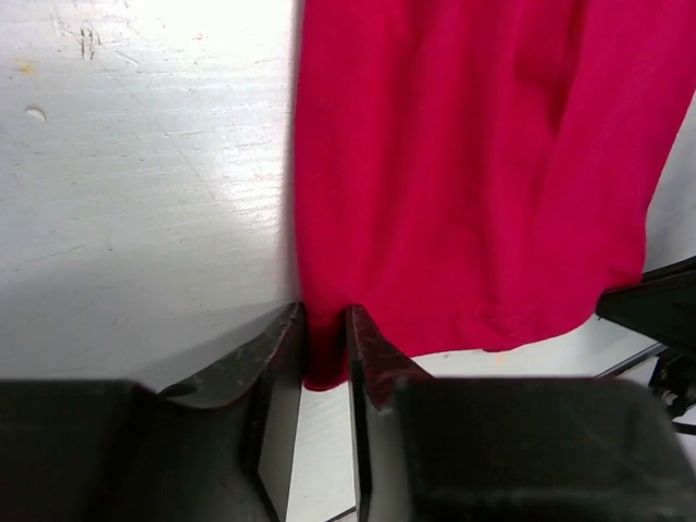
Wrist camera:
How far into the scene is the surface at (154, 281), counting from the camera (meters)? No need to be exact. ~0.12 m
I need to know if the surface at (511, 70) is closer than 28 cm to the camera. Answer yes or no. Yes
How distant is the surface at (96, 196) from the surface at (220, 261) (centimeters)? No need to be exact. ~4 cm
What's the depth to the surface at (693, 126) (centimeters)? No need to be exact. ~24 cm
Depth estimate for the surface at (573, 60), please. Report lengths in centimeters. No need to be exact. ~16 cm
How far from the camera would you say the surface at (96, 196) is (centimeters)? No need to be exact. ~11 cm
